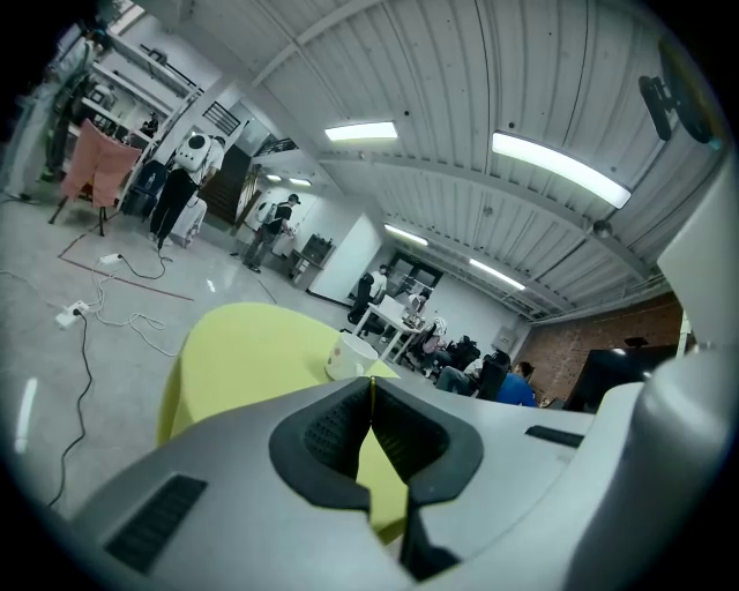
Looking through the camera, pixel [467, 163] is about 6.1 feet away.
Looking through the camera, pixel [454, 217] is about 10.4 feet away.
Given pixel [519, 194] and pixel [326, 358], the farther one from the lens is pixel [519, 194].
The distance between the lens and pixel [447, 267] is 15.1 feet.
